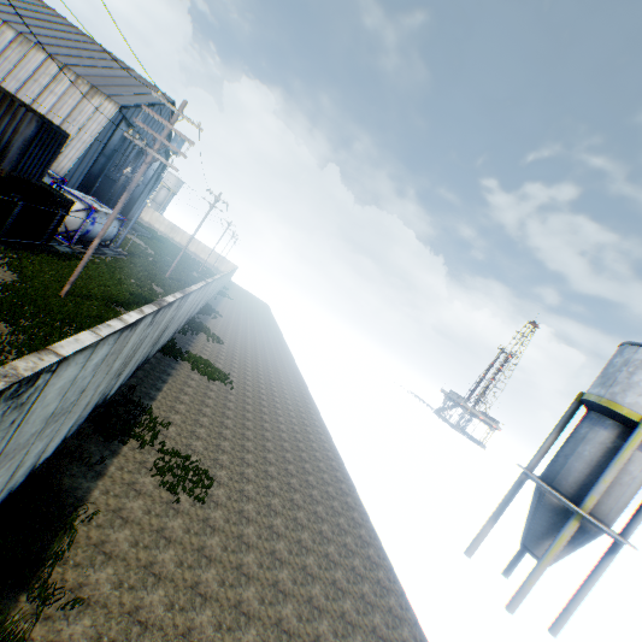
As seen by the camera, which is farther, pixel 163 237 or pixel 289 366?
pixel 163 237

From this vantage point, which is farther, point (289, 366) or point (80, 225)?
point (289, 366)

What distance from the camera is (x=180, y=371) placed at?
17.5 m

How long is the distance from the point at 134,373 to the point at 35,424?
888 cm

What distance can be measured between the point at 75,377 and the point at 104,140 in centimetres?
4370

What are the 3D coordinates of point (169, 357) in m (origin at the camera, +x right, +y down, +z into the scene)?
(-7.28, 1.72, 18.17)

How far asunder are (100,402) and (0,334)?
447 centimetres

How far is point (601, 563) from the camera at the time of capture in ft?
54.5

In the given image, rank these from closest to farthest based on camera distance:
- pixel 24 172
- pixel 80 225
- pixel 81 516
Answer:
pixel 81 516
pixel 24 172
pixel 80 225

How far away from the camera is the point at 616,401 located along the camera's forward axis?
1684 centimetres

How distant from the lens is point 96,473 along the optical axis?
28.2 feet

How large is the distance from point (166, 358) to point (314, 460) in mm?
8448

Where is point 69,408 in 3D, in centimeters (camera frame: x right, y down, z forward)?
(-431, 150, 646)

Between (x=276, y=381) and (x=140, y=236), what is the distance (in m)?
38.3

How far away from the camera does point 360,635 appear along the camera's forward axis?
9.17 metres

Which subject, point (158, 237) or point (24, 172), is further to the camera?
point (158, 237)

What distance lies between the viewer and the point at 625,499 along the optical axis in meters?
16.4

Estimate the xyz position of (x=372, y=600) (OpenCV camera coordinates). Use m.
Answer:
(1.43, 7.88, 10.75)

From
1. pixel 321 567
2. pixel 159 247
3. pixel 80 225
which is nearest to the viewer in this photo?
pixel 321 567

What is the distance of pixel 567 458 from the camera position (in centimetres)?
1758

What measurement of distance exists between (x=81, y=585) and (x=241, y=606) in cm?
318

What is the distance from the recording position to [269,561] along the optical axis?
951 cm

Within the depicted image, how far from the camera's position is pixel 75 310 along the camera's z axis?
15.7 meters
